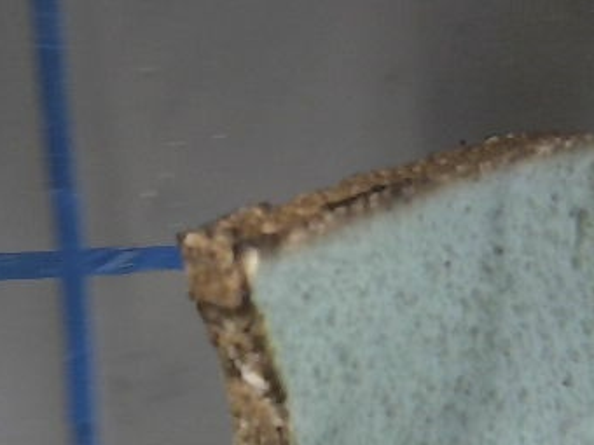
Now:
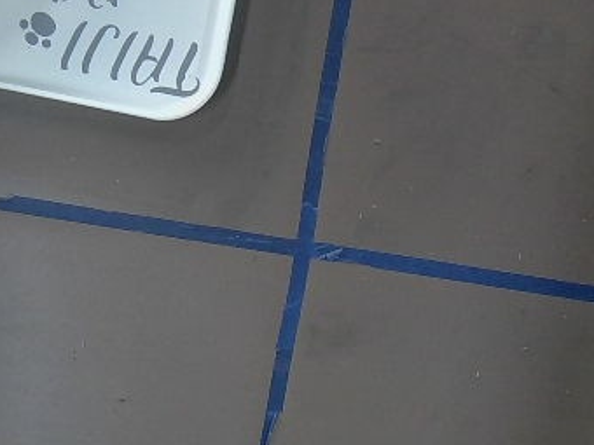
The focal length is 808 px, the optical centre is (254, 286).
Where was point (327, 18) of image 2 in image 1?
out of view
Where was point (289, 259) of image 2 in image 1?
[52, 283]
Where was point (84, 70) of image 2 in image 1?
out of view
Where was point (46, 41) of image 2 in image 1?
out of view
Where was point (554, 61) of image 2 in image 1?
out of view
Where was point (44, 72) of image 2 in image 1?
out of view
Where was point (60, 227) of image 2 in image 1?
out of view
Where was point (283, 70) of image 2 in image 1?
out of view
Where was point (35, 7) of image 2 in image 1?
out of view
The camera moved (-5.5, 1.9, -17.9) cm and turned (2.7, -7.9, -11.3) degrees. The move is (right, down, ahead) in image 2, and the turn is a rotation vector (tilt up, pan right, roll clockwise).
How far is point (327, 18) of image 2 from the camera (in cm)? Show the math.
In image 1: out of view, so can't triangulate
Depth ≈ 46.5 cm
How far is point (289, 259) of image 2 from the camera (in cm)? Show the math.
In image 1: (52, 283)
Lens distortion: small
Without the rotation = (52, 283) rotated by (-2.7, 7.9, 11.3) degrees = (167, 293)
Shift in x = 167 - 289 = -122 px
Pixels from centre = 167 - 254 = -87 px
Depth = (focal length · move right - pixels from centre · move ahead) / shift = (808 · (-5.5) - (-87) · (-17.9)) / (-122) = (-4444 - 1557.3) / (-122) = -6001.3 / (-122) = 49.2 cm
